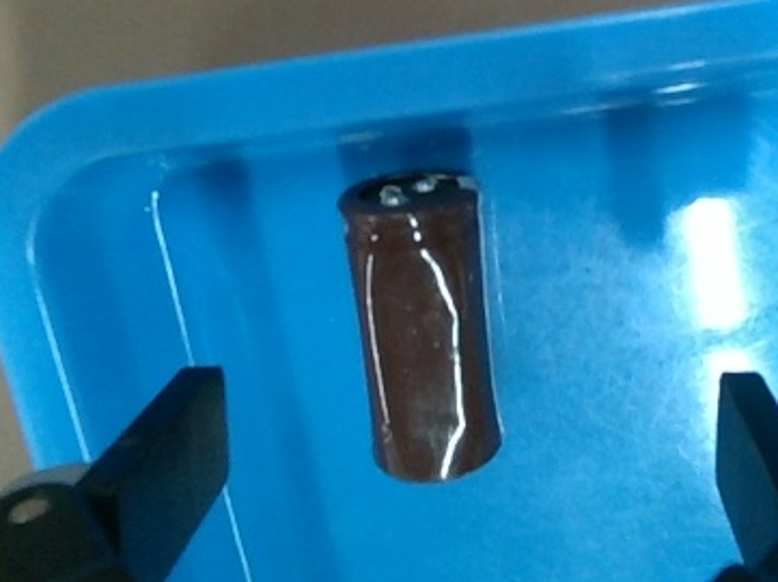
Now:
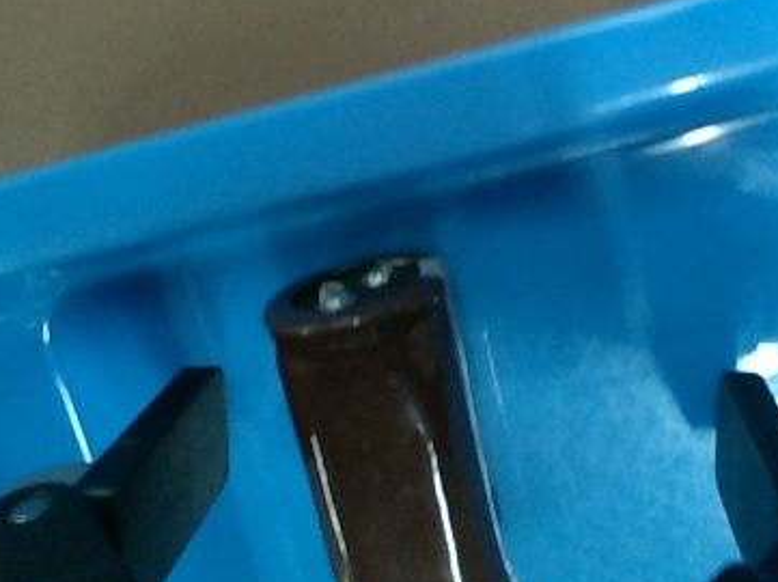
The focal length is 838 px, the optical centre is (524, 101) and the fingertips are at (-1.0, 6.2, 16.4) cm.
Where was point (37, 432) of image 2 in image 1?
[146, 279]
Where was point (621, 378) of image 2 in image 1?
[600, 285]
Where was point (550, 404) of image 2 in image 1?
[543, 299]
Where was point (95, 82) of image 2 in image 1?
[213, 9]
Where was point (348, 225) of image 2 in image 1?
[401, 143]
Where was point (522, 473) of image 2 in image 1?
[513, 348]
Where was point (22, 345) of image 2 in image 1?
[140, 210]
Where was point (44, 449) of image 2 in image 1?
[149, 292]
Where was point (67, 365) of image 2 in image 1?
[170, 229]
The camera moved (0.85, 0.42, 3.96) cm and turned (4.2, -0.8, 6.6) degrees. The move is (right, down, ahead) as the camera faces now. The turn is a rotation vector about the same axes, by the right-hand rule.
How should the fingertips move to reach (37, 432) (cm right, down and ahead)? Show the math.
Match in image 1: (146, 279)
Lens distortion: small
With the camera's turn undone = (146, 279) rotated by (-4.2, 0.8, -6.6) degrees = (179, 386)
Shift in x = 179 - 37 = 142 px
Pixels from centre = 179 - 524 = -345 px
Depth = (focal length × move right - pixels from centre × move ahead) / shift = (838 × 0.85 - (-345) × 3.96) / 142 = (712.3 - (-1366.2)) / 142 = 2078.5 / 142 = 14.6 cm
Right of the camera = (x - centre x) × depth / focal length = (37 - 524) × 14.6 / 838 = -8.5 cm
Down from the camera = (y - centre y) × depth / focal length = (432 - 101) × 14.6 / 838 = 5.8 cm
Offset = (right, down, depth) - fingertips = (-8.5, 5.8, 14.6) - (-1.0, 6.2, 16.4) = (-7.5, -0.4, -1.8) cm
Is that point where the fingertips would close? no
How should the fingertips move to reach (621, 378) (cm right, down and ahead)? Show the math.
Match in image 1: (600, 285)
Lens distortion: small
With the camera's turn undone = (600, 285) rotated by (-4.2, 0.8, -6.6) degrees = (638, 340)
Shift in y = 340 - 378 = -38 px
Pixels from centre = 340 - 101 = 239 px
Depth = (focal length × move down - pixels from centre × move ahead) / shift = (838 × 0.42 - 239 × 3.96) / (-38) = (351.96 - 946.44) / (-38) = -594.48 / (-38) = 15.6 cm
Right of the camera = (x - centre x) × depth / focal length = (621 - 524) × 15.6 / 838 = 1.8 cm
Down from the camera = (y - centre y) × depth / focal length = (378 - 101) × 15.6 / 838 = 5.2 cm
Offset = (right, down, depth) - fingertips = (1.8, 5.2, 15.6) - (-1.0, 6.2, 16.4) = (2.8, -1.0, -0.8) cm
Is that point where the fingertips would close? maybe
